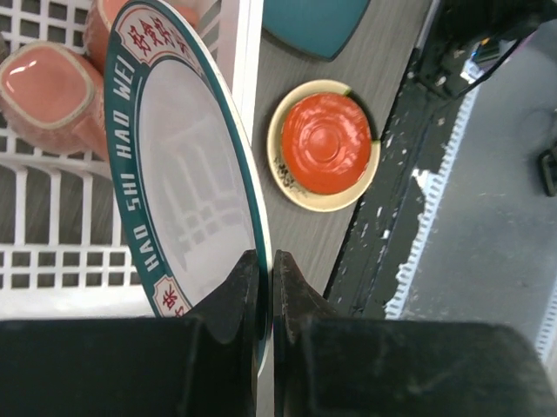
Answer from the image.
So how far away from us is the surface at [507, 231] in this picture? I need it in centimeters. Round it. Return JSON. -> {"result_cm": 62}
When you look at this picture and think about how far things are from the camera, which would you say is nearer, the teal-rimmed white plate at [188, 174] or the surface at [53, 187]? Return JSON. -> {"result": "teal-rimmed white plate at [188, 174]"}
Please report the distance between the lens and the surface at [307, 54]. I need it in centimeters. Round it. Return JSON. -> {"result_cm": 42}
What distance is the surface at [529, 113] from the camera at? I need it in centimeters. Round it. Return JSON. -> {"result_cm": 61}
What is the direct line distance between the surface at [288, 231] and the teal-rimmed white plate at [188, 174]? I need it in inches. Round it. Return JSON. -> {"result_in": 10}
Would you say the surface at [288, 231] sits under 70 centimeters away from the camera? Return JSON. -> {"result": true}
